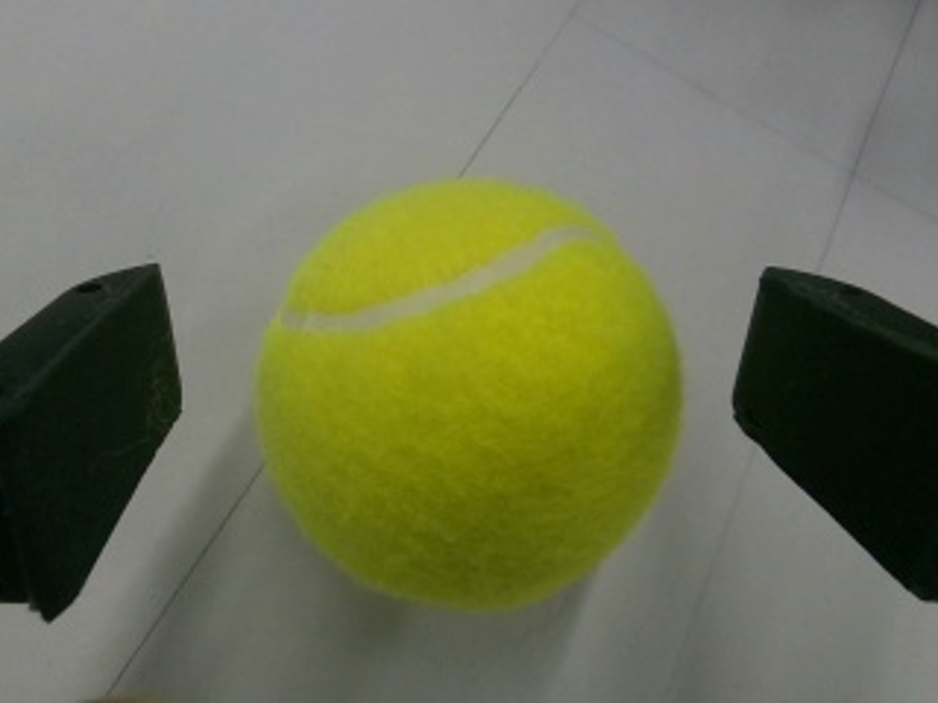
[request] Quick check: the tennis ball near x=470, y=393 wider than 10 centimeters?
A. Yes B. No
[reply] B
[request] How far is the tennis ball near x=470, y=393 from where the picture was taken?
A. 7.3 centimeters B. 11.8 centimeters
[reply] A
